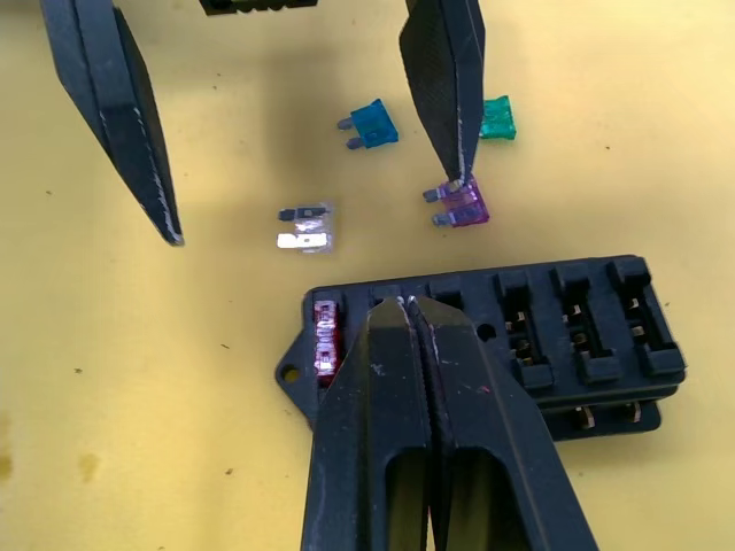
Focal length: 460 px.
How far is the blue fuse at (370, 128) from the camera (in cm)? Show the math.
Actual size ≈ 1.7 cm
Endpoints: (348, 140), (391, 118)
Size in the image = √((391 − 348)² + (140 − 118)²) = 48 px
Distance = focal length × actual size / size in the image = 460 × 1.7 / 48 = 16.3 cm
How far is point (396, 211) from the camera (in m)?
0.159
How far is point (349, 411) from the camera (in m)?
0.065
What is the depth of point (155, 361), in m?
0.135
